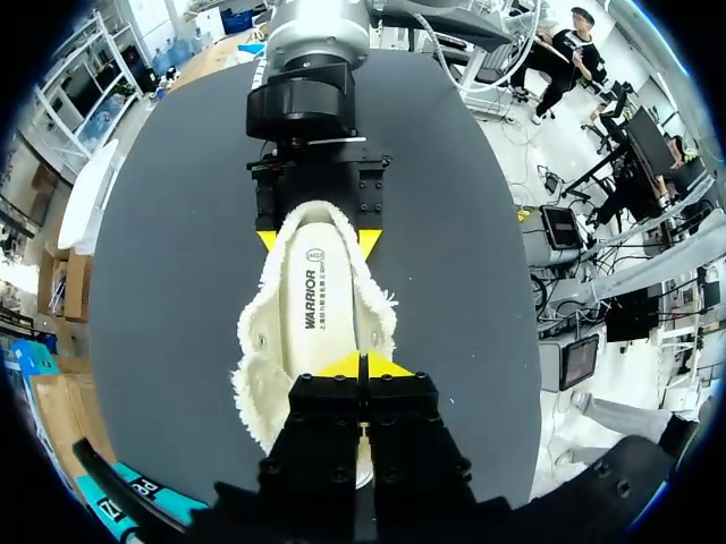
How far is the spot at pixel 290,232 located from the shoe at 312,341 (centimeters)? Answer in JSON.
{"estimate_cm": 9.3}
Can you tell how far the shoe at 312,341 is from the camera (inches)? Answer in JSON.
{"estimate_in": 7.5}
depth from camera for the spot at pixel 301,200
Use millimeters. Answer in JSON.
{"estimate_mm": 251}
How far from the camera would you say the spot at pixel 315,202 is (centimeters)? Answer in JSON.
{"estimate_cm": 20.4}
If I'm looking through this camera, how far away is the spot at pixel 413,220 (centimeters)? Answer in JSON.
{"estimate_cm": 25.4}
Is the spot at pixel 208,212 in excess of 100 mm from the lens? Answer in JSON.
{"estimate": true}
